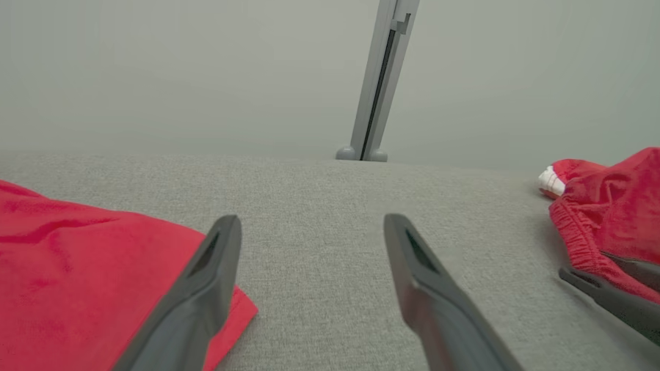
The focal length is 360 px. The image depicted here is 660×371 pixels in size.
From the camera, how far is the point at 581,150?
2.771 feet

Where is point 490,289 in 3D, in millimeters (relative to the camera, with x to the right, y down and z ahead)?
(111, 71, 248)

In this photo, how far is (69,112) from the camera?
0.619 meters

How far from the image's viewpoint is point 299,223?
28.1 cm

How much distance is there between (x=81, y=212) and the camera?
0.223m

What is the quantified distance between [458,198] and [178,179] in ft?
0.881

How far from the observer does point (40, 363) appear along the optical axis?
146mm

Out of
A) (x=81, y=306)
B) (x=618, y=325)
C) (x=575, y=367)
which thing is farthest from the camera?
(x=618, y=325)

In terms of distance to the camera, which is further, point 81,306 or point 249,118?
point 249,118

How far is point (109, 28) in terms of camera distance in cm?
56.3

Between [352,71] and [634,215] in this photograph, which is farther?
[352,71]

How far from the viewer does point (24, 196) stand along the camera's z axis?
22.4 cm

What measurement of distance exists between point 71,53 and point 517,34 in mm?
777

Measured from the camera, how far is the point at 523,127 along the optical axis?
790 mm

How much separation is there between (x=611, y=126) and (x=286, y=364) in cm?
94.8

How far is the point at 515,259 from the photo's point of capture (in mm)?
282

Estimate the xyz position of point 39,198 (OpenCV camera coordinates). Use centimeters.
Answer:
(-18.8, 0.8, 22.4)

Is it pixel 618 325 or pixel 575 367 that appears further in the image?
pixel 618 325

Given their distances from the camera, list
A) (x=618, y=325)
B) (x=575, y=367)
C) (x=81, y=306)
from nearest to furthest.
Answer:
1. (x=81, y=306)
2. (x=575, y=367)
3. (x=618, y=325)

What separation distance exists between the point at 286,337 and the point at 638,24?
0.902 meters

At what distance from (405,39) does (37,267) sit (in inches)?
25.09

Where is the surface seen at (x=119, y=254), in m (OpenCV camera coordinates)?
(-0.117, 0.038, 0.196)
